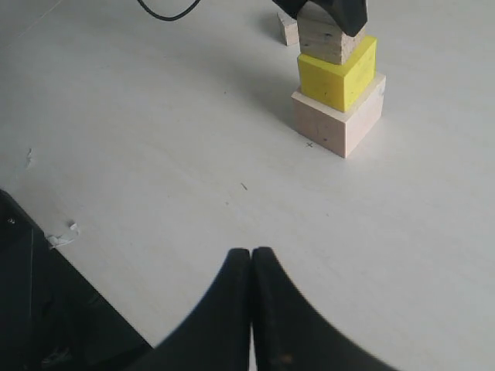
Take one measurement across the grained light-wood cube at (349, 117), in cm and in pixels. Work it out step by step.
True span ~ 11.1 cm
Edge pixels: (296, 129), (381, 111)
Span in the image = sqrt((381 - 296)**2 + (129 - 111)**2) = 87 px
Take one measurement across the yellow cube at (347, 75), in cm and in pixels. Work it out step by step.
True span ~ 8.4 cm
Edge pixels: (301, 88), (375, 68)
Span in the image = sqrt((375 - 301)**2 + (88 - 68)**2) = 77 px
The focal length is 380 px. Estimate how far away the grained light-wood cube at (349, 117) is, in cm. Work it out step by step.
Depth = focal length * true span / span in the image = 380 * 11.1 / 87 = 48.5 cm
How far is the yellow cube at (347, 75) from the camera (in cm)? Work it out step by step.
Depth = focal length * true span / span in the image = 380 * 8.4 / 77 = 41.5 cm
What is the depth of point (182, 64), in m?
0.647
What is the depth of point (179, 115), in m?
0.594
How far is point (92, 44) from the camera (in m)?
0.725
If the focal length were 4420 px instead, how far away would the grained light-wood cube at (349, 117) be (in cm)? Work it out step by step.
Depth = focal length * true span / span in the image = 4420 * 11.1 / 87 = 563.9 cm
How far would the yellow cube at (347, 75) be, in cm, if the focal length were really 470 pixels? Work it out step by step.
Depth = focal length * true span / span in the image = 470 * 8.4 / 77 = 51.3 cm
